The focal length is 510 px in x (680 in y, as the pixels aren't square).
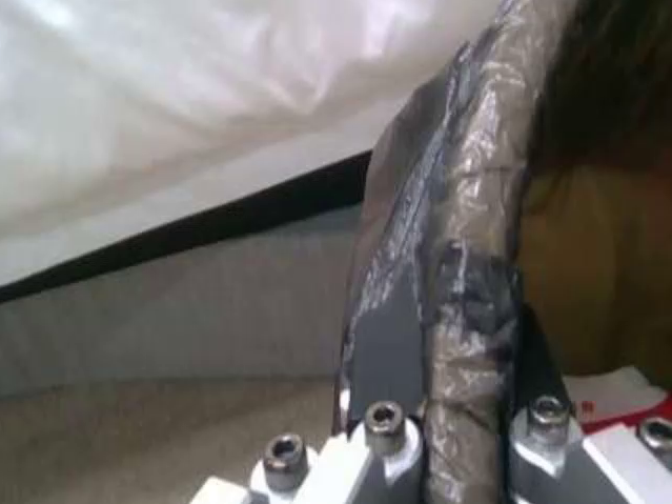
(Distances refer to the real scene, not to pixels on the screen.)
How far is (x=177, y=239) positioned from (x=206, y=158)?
16.0 cm

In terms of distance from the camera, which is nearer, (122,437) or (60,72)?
(60,72)

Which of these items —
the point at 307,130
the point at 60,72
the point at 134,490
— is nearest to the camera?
the point at 60,72

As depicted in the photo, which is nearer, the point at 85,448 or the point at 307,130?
the point at 307,130

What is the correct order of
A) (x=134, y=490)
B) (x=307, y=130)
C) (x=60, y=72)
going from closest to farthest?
(x=60, y=72)
(x=307, y=130)
(x=134, y=490)

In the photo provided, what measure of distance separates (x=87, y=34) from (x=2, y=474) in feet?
1.330

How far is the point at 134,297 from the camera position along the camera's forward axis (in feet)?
1.978

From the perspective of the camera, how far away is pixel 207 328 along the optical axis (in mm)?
631

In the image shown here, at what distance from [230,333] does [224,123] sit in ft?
0.866

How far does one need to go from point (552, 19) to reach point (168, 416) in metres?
0.584

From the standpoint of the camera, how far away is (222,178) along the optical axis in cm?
46.3

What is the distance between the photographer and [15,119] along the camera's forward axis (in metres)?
0.387

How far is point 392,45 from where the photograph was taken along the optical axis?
402 mm

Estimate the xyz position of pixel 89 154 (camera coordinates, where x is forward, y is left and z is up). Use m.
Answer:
(0.413, 0.185, 0.055)

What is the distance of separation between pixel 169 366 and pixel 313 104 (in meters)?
0.346

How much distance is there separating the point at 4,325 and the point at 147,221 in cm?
24.1

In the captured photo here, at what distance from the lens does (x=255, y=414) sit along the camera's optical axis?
0.612 meters

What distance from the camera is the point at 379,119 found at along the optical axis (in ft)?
1.473

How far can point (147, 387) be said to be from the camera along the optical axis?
63.8cm

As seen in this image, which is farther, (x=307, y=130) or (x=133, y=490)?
(x=133, y=490)

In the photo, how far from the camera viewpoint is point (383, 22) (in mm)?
392

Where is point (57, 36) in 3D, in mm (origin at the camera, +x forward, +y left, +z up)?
(367, 184, 108)

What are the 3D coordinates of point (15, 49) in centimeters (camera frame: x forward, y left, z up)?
(36.6, 21.0, 10.0)
